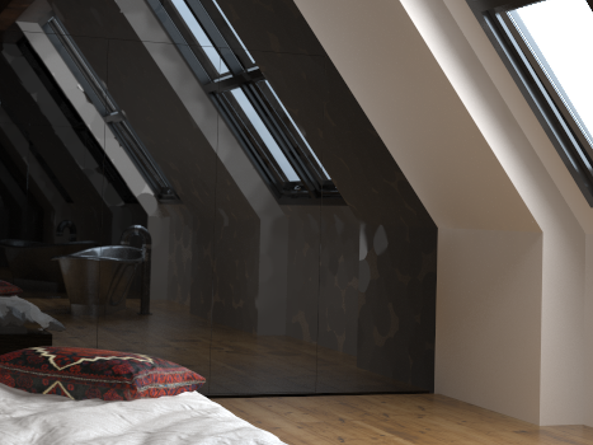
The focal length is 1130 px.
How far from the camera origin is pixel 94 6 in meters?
6.16

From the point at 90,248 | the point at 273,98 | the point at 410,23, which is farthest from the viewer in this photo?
the point at 273,98

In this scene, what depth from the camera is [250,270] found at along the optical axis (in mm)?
6540

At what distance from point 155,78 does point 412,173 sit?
5.44 feet

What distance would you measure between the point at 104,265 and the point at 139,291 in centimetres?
25

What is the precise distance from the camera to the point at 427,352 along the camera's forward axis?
6989 mm

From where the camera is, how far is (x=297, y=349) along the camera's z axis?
6662mm

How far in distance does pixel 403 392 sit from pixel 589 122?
218cm

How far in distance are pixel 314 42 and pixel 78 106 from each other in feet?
4.86

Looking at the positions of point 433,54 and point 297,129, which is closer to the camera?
point 433,54

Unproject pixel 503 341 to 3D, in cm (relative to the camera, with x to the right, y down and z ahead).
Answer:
(113, 65, 632)

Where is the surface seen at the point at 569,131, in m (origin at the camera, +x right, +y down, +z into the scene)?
(1.35, -0.45, 5.68)

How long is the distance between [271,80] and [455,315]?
1.77 meters

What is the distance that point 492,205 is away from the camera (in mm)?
6257

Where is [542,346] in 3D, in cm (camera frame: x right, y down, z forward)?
(128, 64, 600)

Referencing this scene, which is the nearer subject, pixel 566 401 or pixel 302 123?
pixel 566 401

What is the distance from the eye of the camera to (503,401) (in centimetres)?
632

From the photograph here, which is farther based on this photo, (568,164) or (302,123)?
(302,123)

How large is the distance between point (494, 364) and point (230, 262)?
1.58m

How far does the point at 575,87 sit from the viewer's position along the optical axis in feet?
17.9

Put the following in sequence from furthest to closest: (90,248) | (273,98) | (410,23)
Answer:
1. (273,98)
2. (90,248)
3. (410,23)

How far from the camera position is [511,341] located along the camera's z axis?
6.26 metres

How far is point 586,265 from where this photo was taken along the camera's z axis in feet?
20.0
